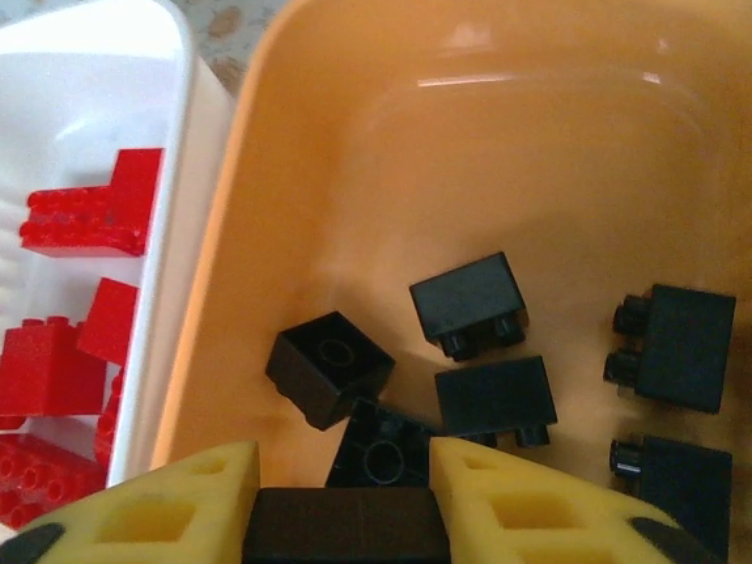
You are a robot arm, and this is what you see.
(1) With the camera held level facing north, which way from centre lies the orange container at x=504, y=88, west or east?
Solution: east
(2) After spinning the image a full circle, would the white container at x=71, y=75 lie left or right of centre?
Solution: left
